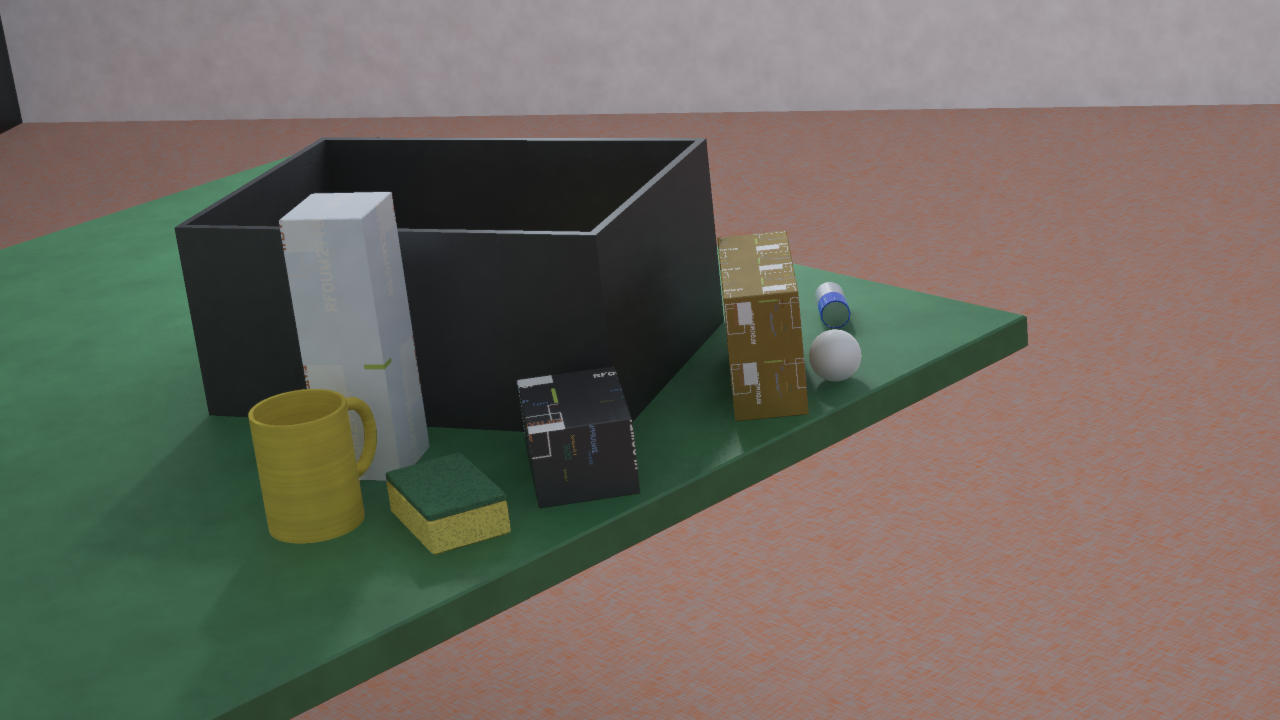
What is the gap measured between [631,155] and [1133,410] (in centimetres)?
174.8

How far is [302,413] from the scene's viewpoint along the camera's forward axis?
5.767 ft

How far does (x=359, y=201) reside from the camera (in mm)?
1774

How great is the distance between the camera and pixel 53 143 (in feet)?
19.267

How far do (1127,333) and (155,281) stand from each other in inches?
79.35

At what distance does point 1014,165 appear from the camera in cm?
483.7

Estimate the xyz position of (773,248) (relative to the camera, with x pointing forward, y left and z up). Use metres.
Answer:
(1.915, -0.110, 0.092)

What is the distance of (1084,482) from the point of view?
3357 mm

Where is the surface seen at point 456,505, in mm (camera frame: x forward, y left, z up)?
(1674, 133, -105)

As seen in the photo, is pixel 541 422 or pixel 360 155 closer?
pixel 541 422

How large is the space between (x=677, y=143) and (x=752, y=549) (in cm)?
133.8

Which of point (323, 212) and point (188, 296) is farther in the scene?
point (188, 296)

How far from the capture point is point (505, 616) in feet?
10.342

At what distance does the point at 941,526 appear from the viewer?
3.271 metres

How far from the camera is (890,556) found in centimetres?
320.0

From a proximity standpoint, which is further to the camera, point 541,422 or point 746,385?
point 746,385

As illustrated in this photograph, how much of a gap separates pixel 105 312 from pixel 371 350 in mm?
600

